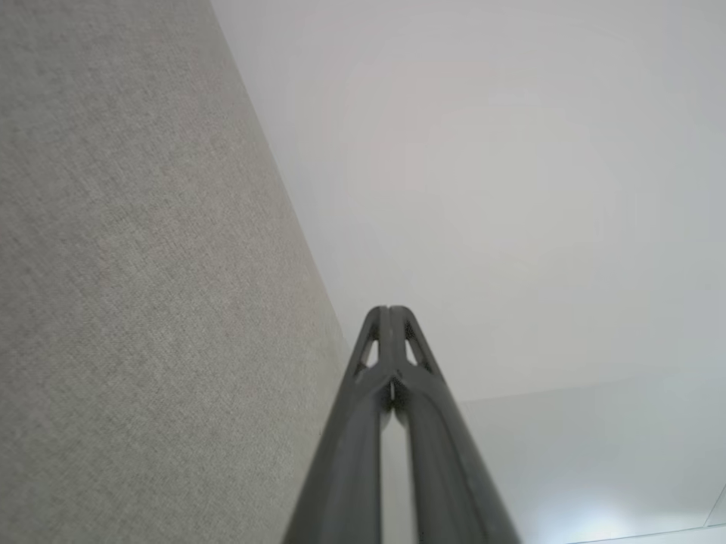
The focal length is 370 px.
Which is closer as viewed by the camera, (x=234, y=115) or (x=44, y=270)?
(x=44, y=270)

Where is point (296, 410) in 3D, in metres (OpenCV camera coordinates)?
(-0.056, 0.118, 0.328)

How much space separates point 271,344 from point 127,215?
145mm

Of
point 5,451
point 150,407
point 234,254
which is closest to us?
point 5,451

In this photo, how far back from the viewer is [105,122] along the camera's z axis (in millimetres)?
197

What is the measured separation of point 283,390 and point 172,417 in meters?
0.116

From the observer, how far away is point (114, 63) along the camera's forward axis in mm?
209

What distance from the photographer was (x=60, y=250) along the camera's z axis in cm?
16.5

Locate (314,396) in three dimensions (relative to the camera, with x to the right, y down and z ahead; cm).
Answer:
(-4.6, 11.8, 36.6)

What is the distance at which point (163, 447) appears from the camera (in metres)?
0.196

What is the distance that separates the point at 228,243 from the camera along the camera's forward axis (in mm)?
277

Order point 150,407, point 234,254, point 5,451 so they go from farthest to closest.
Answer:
point 234,254, point 150,407, point 5,451

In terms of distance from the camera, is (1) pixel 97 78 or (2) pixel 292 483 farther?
(2) pixel 292 483

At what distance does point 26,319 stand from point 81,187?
2.54 inches

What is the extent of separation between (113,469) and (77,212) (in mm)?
115

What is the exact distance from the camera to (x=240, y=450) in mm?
249

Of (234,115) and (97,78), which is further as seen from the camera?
(234,115)

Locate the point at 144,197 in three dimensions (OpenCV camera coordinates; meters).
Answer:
(-0.119, -0.041, 0.212)

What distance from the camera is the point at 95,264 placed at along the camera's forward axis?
0.178m

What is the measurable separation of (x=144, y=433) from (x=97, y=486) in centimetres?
2.8

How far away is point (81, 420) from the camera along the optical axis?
162mm

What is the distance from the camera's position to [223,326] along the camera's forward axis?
25.3cm

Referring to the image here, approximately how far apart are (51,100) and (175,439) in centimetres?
17.2
